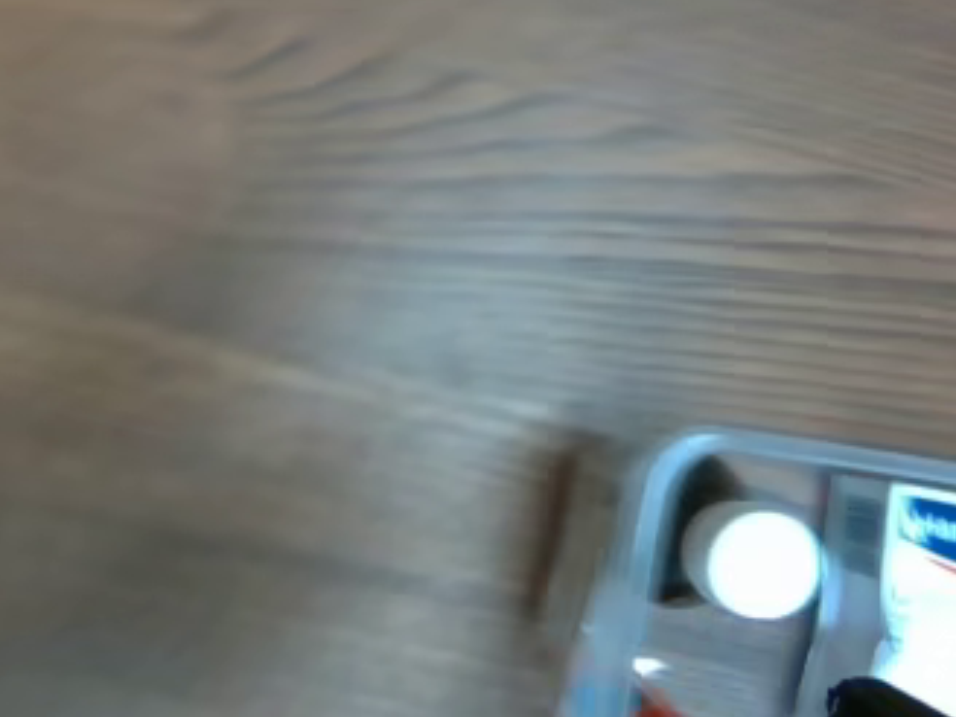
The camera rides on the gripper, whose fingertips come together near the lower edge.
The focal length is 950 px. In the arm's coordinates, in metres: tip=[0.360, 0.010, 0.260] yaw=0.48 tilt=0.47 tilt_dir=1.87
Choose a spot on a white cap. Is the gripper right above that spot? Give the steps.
White cap: pixel (753, 549)
Going straight down, the gripper lands at: (298, 468)
Gap right in the picture ≈ 0.120 m
Gap up in the picture ≈ -0.012 m
Picture right, in the arm's axes = (cos(yaw), sin(yaw)) = (cos(0.48), sin(0.48)) = (0.887, 0.462)
Picture up, in the arm's axes = (-sin(yaw), cos(yaw)) = (-0.462, 0.887)
Move = gap right × picture right + gap up × picture up = 0.120 × (0.887, 0.462) + (-0.012) × (-0.462, 0.887) = (0.112, 0.045) m
Goal = tip + move = (0.360, 0.010) + (0.112, 0.045) = (0.472, 0.055) m
Length of the move = √(0.112² + 0.045²) = 0.121 m
Lined up (within 0.02 m)? 0.121 ≥ 0.02, so no
